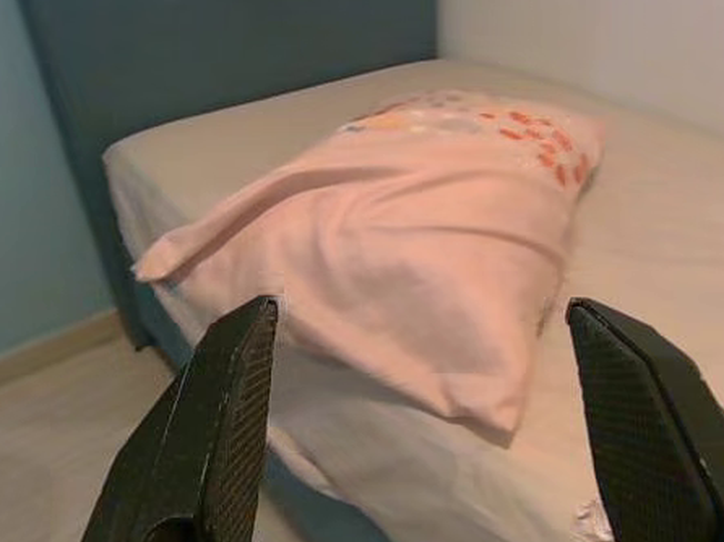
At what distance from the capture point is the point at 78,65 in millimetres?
1037

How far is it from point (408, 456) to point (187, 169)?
579mm

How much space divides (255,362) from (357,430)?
0.551m

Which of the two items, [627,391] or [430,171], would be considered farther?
[430,171]

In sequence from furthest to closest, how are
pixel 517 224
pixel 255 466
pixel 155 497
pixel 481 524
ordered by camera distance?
pixel 517 224 → pixel 481 524 → pixel 255 466 → pixel 155 497

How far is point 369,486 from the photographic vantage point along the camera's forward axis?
63.8 cm

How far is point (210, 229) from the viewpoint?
64.0 cm

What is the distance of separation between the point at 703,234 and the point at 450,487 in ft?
1.640

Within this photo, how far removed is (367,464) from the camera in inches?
24.73

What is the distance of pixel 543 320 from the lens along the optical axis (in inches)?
26.42

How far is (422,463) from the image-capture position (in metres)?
0.557

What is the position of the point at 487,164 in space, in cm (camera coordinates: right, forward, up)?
(13.0, 67.2, 10.9)

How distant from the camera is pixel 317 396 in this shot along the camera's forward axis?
675 millimetres

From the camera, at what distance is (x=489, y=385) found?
531mm

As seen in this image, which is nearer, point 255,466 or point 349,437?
point 255,466

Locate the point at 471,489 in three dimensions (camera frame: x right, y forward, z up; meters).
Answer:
(0.086, 0.522, -0.169)

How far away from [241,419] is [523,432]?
49.2 centimetres

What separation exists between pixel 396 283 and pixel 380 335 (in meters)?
0.047

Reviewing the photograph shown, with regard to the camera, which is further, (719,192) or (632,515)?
(719,192)

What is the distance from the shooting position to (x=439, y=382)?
0.556 metres

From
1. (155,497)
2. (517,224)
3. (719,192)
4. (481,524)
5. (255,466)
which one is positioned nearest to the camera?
(155,497)

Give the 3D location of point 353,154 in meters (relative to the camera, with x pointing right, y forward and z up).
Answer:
(-0.008, 0.677, 0.120)

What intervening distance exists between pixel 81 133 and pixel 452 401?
2.726ft
